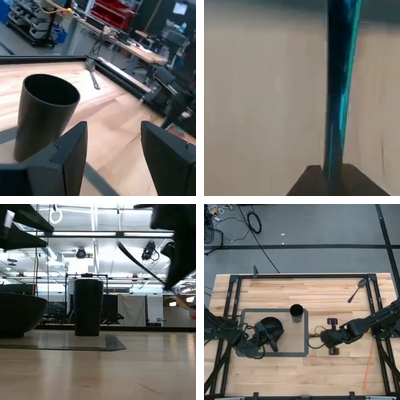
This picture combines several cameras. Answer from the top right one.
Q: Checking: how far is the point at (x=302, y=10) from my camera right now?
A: 20.4 centimeters.
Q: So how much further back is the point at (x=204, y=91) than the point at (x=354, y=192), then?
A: 10.3 centimeters.
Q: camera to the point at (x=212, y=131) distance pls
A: 18.3 centimeters.
